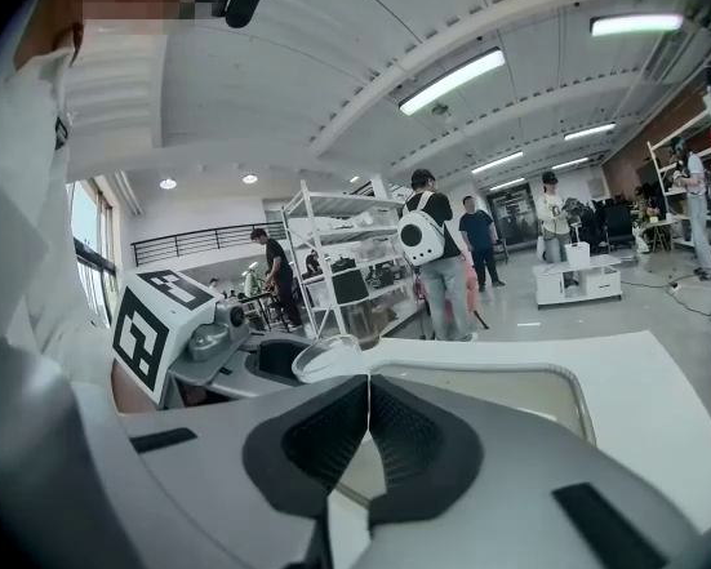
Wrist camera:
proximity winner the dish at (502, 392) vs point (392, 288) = dish at (502, 392)
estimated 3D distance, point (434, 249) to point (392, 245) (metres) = 1.29
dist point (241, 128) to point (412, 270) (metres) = 3.15
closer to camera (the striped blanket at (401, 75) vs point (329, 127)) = no striped blanket in view
